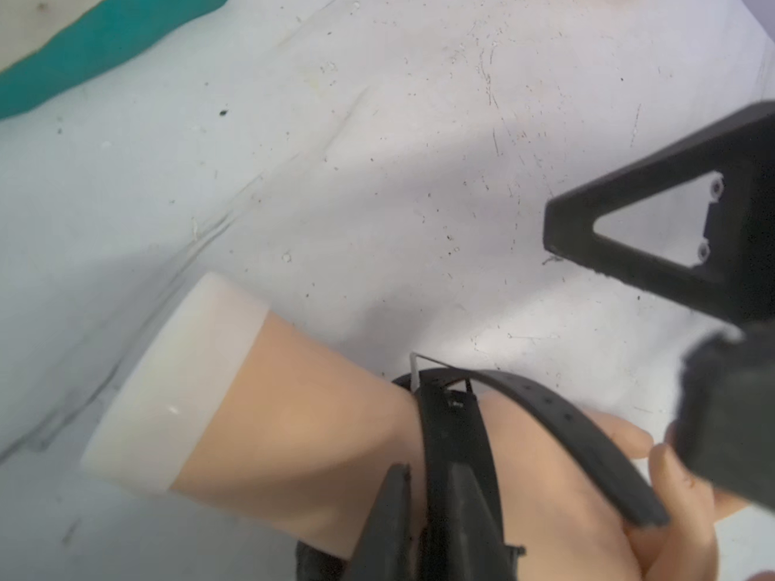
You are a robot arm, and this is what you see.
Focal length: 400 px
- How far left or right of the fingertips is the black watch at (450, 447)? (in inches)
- Right 0.2 inches
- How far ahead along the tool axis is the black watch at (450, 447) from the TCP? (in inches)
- 0.5 inches
